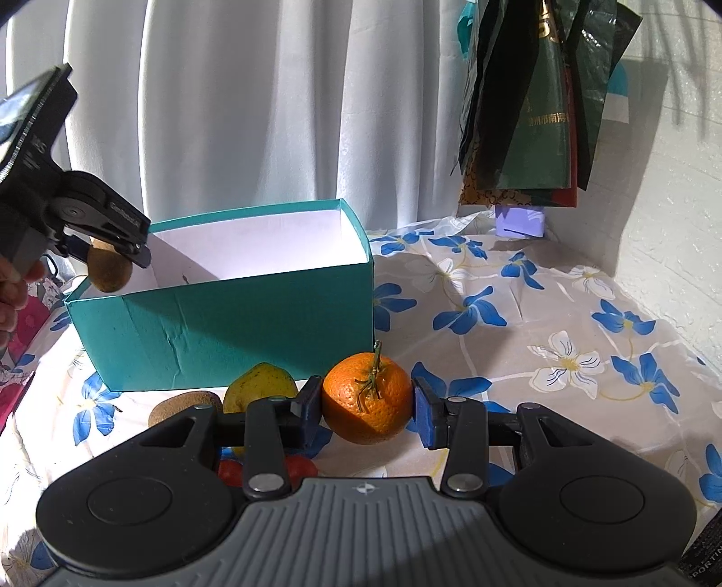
* **the orange @ <368, 402> distance from viewpoint:** 116 millimeters
* **the box @ <253, 325> distance from viewpoint:** 256 millimeters
* **the kiwi @ <108, 271> distance from viewpoint:** 212 millimeters
* **the white curtain @ <253, 113> distance from viewpoint:** 459 millimeters
* **the floral tablecloth @ <564, 325> distance from viewpoint:** 359 millimeters
* **the spot at pixel <373, 149> distance from viewpoint:** 525 millimeters
* **the spot at pixel <635, 302> camera range:** 394 millimeters
